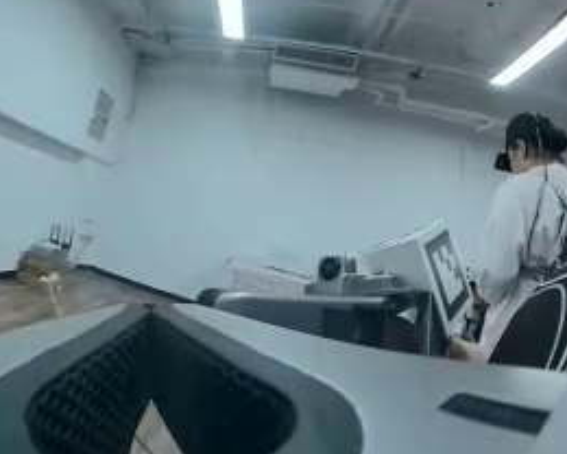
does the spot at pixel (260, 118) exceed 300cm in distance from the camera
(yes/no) yes
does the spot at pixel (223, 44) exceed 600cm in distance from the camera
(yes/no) no
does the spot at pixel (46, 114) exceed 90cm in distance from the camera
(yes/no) yes
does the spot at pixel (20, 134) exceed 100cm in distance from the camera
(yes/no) yes
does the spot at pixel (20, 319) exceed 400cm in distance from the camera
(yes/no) no
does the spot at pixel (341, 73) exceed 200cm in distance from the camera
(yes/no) yes
